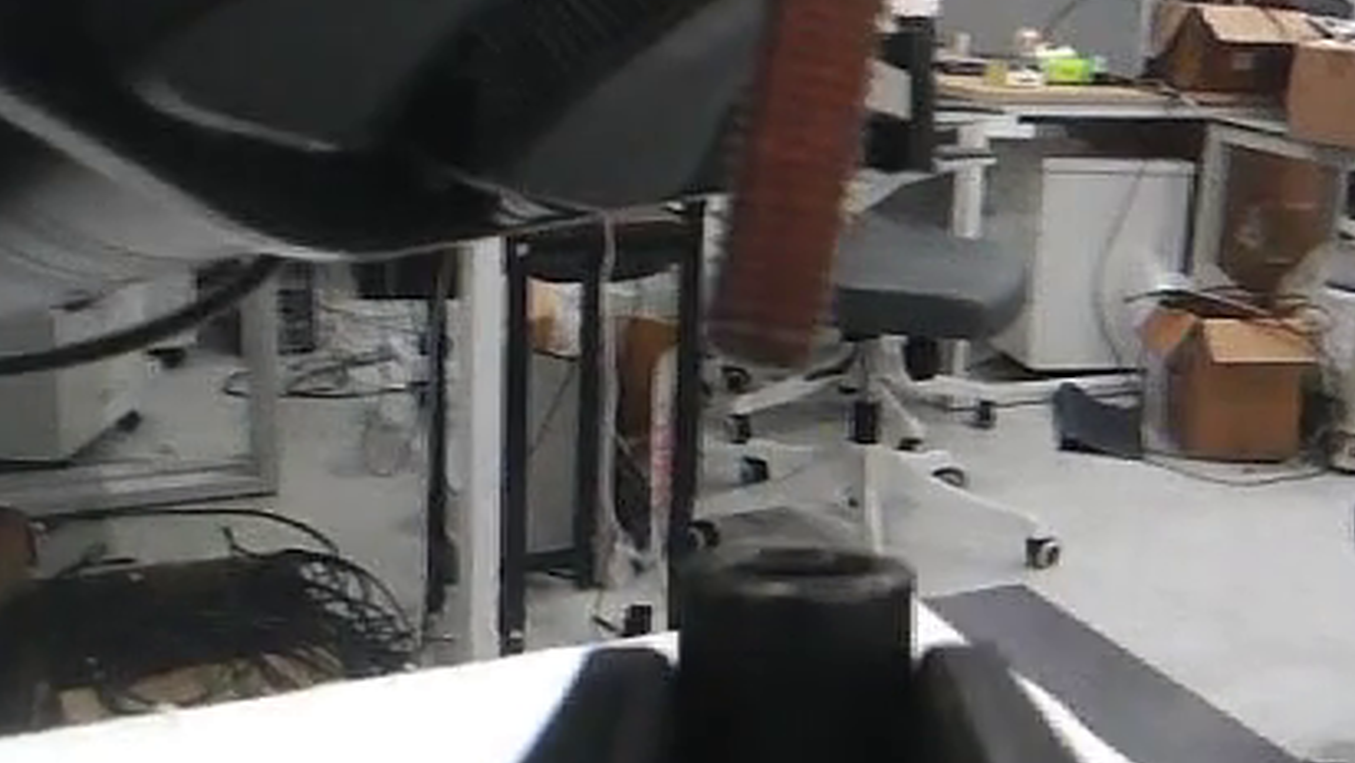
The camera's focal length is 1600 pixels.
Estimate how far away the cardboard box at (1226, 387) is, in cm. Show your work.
True span ≈ 33.2 cm
Edge pixels: (1150, 378), (1300, 397)
Apparent span = √((1300 - 1150)² + (397 - 378)²) = 151 px
Distance = focal length × true span / apparent span = 1600 × 33.2 / 151 = 351.8 cm
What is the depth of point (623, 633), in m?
2.45
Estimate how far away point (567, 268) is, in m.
2.33
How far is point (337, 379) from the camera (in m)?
3.52
